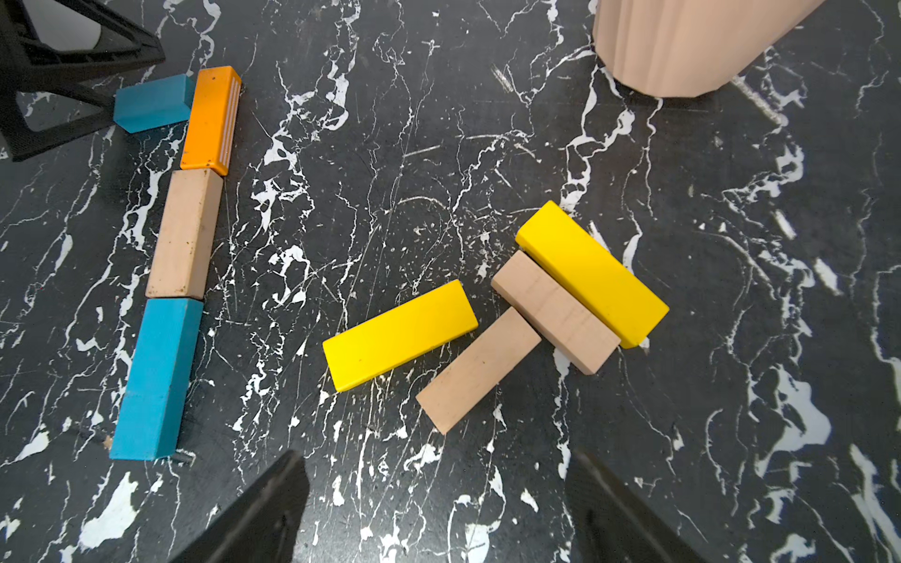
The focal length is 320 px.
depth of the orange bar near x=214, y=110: 24.4 centimetres
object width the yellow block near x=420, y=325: 3.0 centimetres
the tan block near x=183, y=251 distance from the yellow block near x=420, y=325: 17.0 centimetres
